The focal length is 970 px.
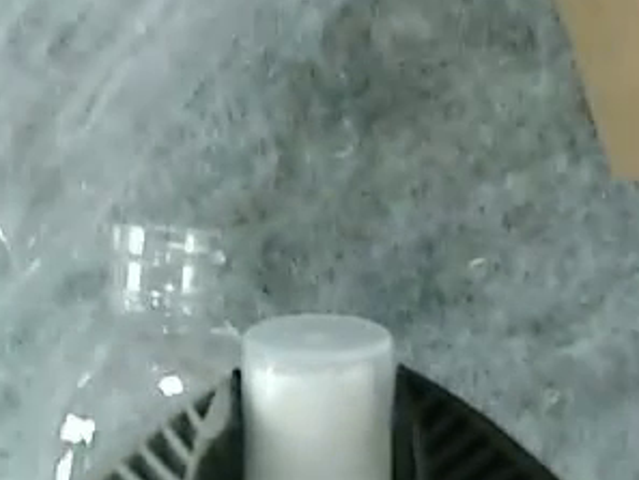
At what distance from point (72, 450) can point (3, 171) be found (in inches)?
2.04

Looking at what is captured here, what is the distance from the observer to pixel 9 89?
0.583 ft

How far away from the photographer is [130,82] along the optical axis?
175 mm

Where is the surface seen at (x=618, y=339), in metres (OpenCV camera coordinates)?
(0.052, 0.017, 0.165)

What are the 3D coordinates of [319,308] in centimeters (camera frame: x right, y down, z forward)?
(0.0, 1.2, 17.2)

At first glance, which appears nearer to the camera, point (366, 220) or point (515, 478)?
point (515, 478)

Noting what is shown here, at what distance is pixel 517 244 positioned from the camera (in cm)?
16.7

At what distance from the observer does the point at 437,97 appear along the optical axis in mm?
168

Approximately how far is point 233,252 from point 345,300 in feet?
0.071

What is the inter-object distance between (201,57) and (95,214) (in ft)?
0.110

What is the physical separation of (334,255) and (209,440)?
0.059m

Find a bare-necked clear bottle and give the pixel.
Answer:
(158, 267)

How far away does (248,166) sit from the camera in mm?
173

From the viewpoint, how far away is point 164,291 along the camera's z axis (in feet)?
0.573

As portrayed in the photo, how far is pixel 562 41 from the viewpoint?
165mm

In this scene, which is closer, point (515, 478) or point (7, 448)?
point (515, 478)

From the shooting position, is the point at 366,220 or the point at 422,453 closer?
the point at 422,453

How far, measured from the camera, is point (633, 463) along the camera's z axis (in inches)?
6.51
